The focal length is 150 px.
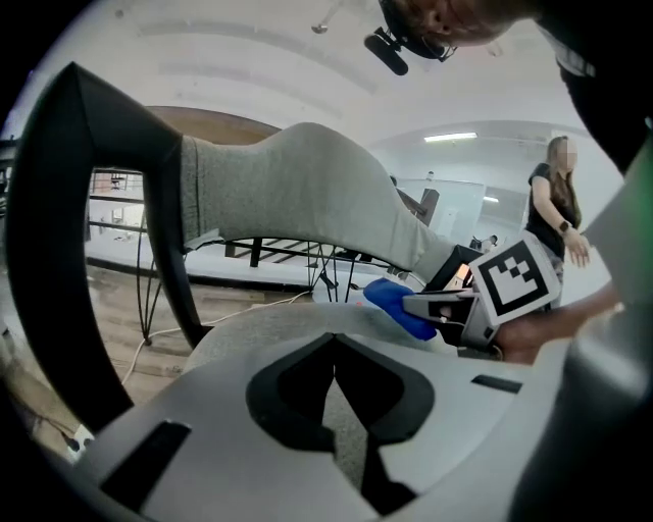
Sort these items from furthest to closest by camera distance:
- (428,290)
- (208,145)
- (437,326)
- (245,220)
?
(428,290) → (245,220) → (437,326) → (208,145)

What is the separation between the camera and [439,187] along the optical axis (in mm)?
3076

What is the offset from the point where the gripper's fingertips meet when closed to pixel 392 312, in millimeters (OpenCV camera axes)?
(96, 32, 127)

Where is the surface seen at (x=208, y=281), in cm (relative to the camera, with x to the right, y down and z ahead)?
(-73.2, 12.8, 79.9)

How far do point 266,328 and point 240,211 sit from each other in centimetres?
16.1

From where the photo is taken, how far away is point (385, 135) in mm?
2132

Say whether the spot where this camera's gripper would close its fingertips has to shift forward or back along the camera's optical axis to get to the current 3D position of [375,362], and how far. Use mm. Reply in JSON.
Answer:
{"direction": "back", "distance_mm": 43}

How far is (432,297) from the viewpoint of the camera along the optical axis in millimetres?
175

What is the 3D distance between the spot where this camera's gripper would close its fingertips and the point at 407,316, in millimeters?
156

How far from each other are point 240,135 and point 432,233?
1.558 feet

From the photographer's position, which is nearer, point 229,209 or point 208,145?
point 208,145

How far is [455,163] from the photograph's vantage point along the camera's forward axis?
2.573 metres

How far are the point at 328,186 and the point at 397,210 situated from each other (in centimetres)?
18.3

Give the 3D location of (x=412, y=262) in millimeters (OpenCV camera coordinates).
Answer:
(202, 4, 348)

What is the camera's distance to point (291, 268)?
1219 millimetres

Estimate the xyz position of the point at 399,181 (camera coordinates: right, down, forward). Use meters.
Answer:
(2.098, -2.366, 4.100)

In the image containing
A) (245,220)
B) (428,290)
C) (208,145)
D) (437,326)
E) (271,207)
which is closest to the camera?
(208,145)

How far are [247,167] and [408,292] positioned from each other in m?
0.305

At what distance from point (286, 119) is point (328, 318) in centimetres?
552.3

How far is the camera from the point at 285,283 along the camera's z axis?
3.323 ft

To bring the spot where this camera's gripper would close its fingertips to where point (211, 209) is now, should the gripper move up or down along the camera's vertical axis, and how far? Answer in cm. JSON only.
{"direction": "up", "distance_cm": 11.0}

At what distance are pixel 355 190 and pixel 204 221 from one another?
0.304m

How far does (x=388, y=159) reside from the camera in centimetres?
362.6

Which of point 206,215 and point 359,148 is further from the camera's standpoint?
point 359,148

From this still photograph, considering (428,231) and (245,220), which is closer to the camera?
(245,220)

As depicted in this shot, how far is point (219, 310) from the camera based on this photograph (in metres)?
0.681

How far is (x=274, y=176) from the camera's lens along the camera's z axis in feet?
0.743
